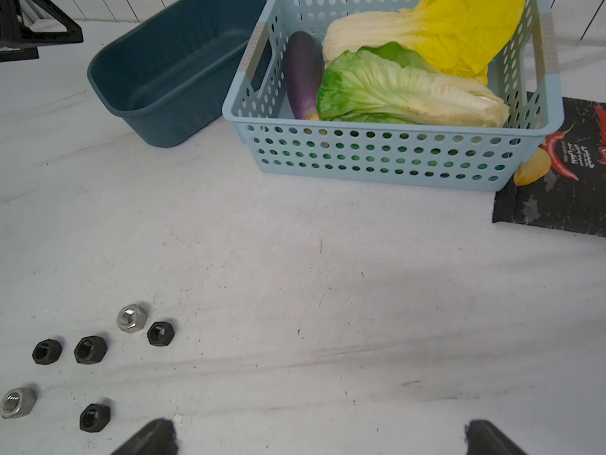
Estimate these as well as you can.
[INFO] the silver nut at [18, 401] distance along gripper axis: 0.139 m
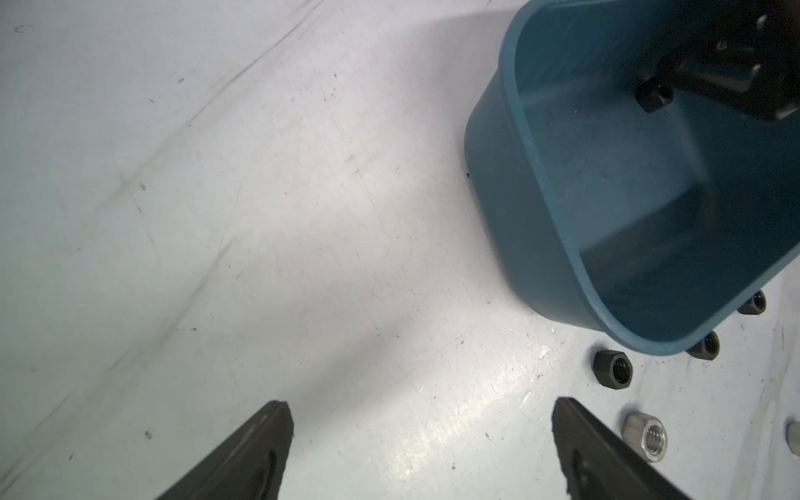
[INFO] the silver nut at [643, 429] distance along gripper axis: 0.052 m
